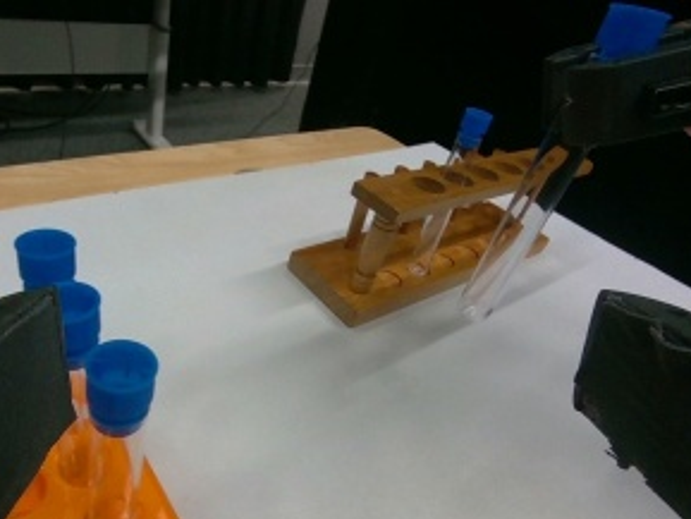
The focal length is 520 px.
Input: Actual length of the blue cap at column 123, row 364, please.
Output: about 23mm
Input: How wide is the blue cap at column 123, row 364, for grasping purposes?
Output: about 14mm
